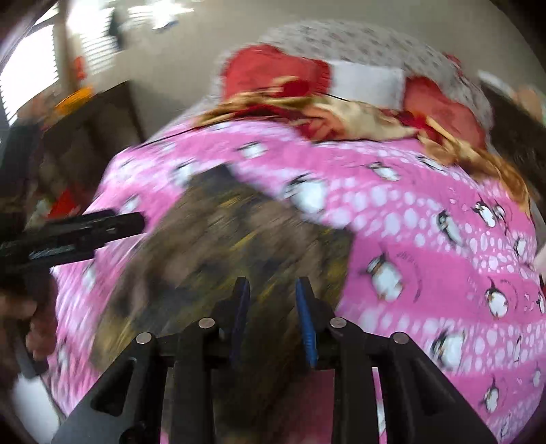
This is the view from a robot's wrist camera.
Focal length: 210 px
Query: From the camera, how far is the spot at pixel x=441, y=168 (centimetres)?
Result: Close to 24.1 centimetres.
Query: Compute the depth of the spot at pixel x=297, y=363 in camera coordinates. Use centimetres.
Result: 13.9 centimetres.
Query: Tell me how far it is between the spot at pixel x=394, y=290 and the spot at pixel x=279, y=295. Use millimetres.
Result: About 112 millimetres, straight-line.
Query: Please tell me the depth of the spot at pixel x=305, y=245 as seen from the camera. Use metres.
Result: Maybe 0.209 metres.
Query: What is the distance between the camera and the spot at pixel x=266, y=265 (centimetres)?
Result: Roughly 19.4 centimetres.
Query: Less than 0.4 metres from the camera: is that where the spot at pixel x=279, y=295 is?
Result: Yes.
